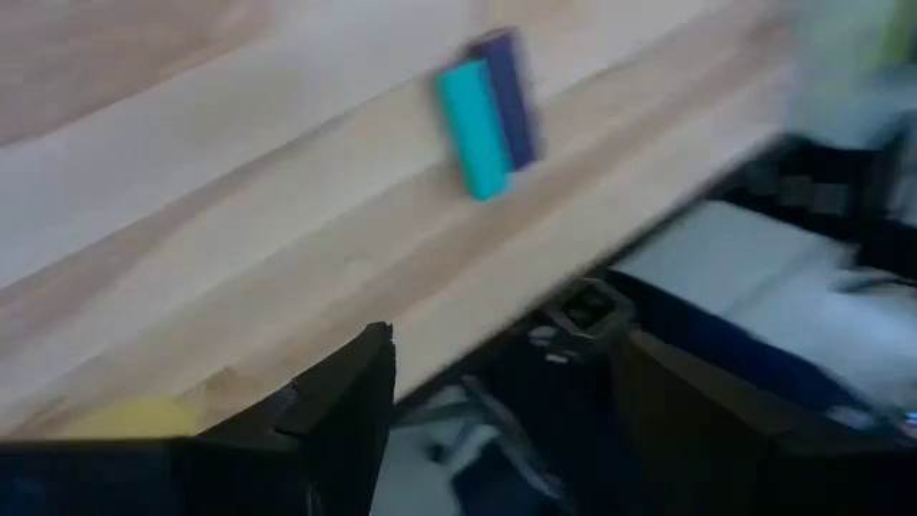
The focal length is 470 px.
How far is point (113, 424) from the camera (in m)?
0.237
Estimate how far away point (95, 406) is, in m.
0.229
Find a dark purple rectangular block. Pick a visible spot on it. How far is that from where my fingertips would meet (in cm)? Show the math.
Where the fingertips would meet: at (505, 343), depth ≈ 11.0 cm
Dark purple rectangular block: at (495, 49), depth ≈ 23.9 cm
Forward = object depth − fingertip depth = 23.9 − 11.0 = 12.9 cm
Right of the fingertips ≈ 0.7 cm
Down from the fingertips ≈ -12.9 cm
Straight-line distance = √(forward² + right² + down²) = √(12.9² + 0.7² + (-12.9)²) = 18.3 cm
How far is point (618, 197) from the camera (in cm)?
35.4
